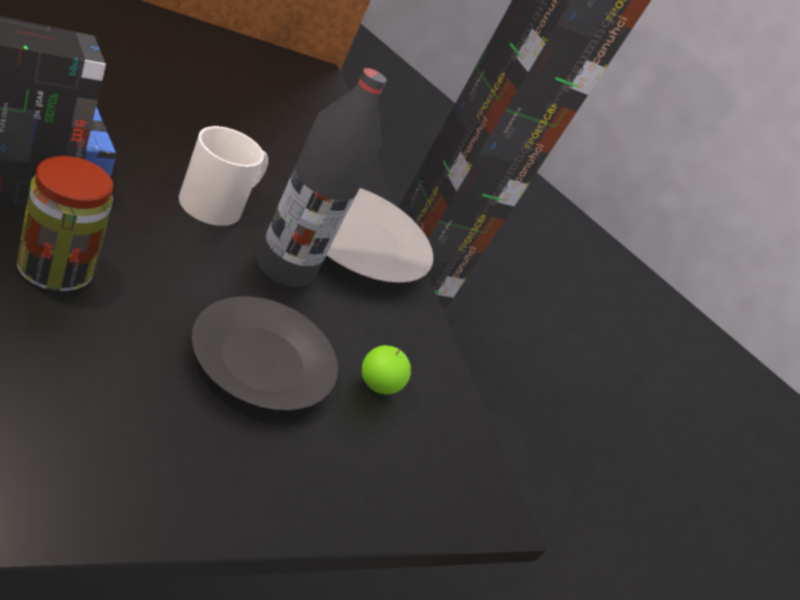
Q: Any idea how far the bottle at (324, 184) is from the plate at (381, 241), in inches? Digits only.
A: 11.7
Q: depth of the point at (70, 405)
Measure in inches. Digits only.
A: 28.4
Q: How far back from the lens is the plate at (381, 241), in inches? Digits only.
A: 47.0
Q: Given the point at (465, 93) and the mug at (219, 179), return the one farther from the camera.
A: point at (465, 93)
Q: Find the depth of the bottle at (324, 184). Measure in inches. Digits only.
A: 35.8
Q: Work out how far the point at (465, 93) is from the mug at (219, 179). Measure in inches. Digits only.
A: 53.0
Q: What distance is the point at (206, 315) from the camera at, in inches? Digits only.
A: 34.2
